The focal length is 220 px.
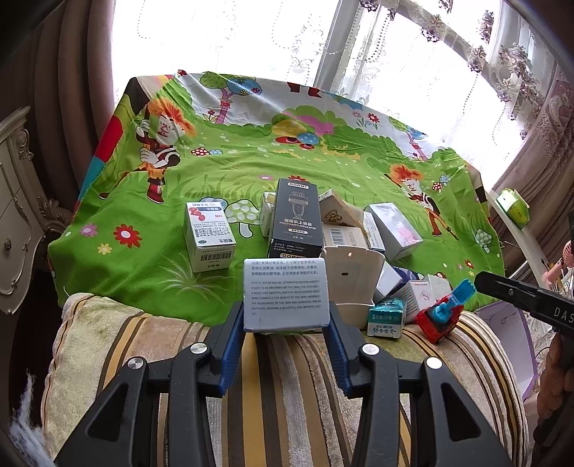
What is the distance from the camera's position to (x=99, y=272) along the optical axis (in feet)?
0.539

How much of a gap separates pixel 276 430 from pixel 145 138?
41.6 cm

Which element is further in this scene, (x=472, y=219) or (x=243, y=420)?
(x=472, y=219)

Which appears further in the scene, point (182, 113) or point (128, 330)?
point (182, 113)

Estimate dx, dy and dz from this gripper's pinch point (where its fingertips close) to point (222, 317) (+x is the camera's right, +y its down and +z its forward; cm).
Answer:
(-5.6, 2.9, 6.3)

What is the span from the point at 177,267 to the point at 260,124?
0.426 metres

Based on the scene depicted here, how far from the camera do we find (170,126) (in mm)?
330

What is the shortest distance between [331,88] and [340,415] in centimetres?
75.3

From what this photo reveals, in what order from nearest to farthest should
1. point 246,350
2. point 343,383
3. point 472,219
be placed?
point 343,383 → point 246,350 → point 472,219

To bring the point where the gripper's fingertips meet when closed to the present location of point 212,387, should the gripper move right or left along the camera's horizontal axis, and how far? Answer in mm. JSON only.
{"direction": "left", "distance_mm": 25}

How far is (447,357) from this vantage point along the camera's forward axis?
0.137 m

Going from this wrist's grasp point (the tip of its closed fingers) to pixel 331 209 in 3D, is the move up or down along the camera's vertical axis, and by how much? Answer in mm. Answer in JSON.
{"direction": "up", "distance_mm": 77}

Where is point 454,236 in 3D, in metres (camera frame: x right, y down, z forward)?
(0.405, -0.028, 0.408)

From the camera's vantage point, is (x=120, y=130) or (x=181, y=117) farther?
(x=181, y=117)

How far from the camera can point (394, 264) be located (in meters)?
0.298

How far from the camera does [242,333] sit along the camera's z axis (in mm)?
101

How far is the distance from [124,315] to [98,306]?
26 mm

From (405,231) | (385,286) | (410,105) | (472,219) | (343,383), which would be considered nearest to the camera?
(343,383)

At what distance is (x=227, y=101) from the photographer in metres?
0.461

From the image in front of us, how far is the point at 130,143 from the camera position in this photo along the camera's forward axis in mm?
266

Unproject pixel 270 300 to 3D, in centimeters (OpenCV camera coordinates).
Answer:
(-0.6, 2.4, 10.0)

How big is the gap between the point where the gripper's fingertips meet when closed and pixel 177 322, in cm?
8.3

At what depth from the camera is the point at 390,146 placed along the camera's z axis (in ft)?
1.825

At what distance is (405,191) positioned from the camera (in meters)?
0.477

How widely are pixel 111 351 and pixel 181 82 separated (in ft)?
1.886

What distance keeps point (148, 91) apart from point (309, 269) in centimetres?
41.7

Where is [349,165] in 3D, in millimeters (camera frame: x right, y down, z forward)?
(158, -196, 482)
